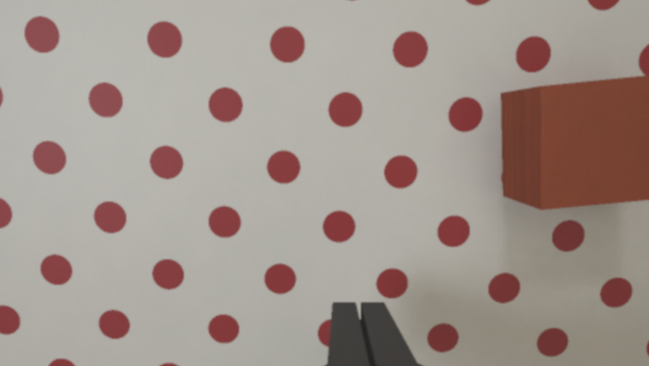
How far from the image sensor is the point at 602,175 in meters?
0.100

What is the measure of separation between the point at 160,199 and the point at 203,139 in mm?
22

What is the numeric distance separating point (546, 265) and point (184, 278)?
10.9cm

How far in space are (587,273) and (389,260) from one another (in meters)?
0.060

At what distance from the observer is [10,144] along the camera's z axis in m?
0.113

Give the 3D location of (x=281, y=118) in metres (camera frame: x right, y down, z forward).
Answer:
(-0.013, -0.018, 0.115)

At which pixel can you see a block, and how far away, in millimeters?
(595, 141), 99 millimeters

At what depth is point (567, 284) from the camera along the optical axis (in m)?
0.125

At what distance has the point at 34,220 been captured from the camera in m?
0.116

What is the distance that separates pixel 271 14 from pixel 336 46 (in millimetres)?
20

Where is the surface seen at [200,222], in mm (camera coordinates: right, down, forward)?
(-37, 12, 118)

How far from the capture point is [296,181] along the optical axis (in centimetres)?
11.8

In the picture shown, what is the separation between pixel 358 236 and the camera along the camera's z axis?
4.75 inches

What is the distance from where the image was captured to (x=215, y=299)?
12.1cm

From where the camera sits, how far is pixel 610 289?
0.414 ft
